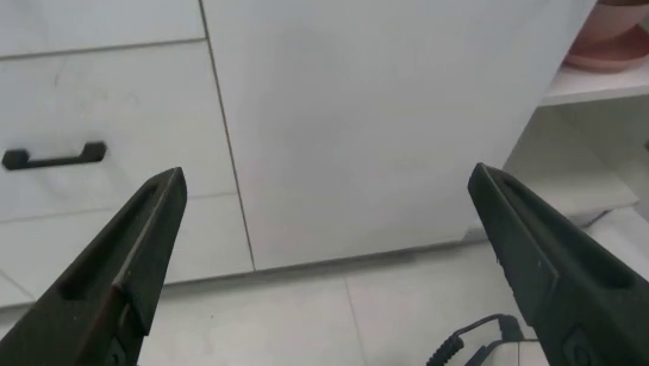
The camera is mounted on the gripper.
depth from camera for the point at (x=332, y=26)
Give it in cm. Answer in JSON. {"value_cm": 36.7}
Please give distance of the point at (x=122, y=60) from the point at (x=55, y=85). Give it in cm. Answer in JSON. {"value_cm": 7.0}
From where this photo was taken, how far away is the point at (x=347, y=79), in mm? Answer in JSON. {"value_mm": 416}
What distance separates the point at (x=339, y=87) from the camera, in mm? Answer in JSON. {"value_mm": 422}
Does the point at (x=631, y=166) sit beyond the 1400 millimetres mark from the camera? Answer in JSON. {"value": false}
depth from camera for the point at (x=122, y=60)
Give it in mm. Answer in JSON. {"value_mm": 343}
